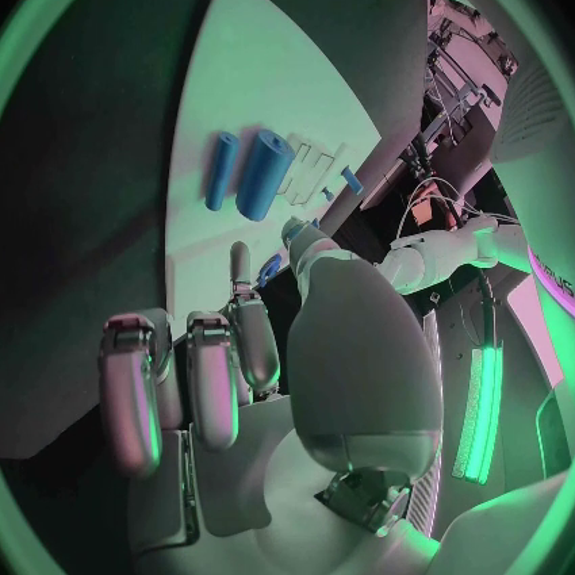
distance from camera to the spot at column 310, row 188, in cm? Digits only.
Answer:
22.5
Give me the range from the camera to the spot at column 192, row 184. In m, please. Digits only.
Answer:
0.118
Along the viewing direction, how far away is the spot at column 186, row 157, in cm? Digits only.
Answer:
9.8
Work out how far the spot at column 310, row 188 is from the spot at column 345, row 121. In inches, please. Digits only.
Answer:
3.4
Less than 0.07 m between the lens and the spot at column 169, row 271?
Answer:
Nope
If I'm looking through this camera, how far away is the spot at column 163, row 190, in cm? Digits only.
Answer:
10.3
